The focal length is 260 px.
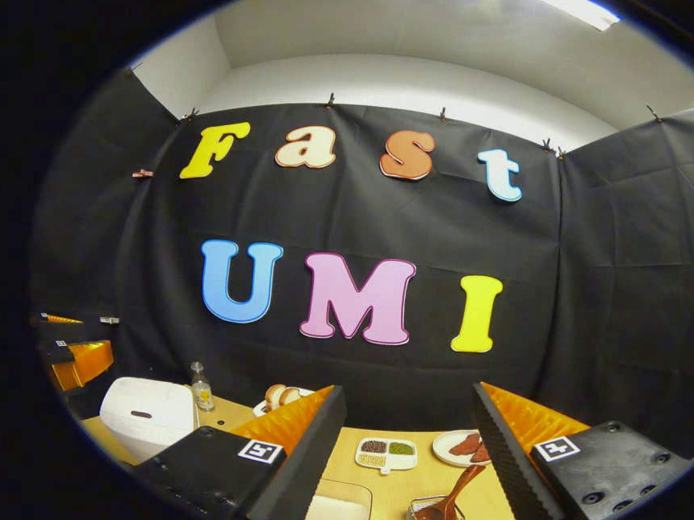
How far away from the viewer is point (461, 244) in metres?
0.818

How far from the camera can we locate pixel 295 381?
30.92 inches

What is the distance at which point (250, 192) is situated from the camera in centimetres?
86.9

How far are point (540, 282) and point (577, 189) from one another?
1.764 ft

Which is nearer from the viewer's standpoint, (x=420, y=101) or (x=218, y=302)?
(x=218, y=302)

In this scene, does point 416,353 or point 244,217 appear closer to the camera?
point 416,353

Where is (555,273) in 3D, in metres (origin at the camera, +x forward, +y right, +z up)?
(0.770, 0.814, -0.050)

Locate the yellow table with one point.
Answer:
[390,492]

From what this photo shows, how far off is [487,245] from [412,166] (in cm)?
43.0

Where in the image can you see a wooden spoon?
(455,491)

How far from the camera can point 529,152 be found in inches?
34.77

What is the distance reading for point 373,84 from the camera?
97.2 cm

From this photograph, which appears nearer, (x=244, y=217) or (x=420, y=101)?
(x=244, y=217)

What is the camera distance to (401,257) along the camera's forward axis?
2.700 ft

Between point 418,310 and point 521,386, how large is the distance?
1.828ft

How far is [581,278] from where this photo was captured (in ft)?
2.170

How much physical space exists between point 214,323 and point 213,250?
293 mm

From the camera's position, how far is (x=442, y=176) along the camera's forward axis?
87.0 centimetres

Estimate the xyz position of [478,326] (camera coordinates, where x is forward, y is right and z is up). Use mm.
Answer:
(763, 439, -258)

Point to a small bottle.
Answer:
[200, 387]

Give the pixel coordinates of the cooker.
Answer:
[145,416]
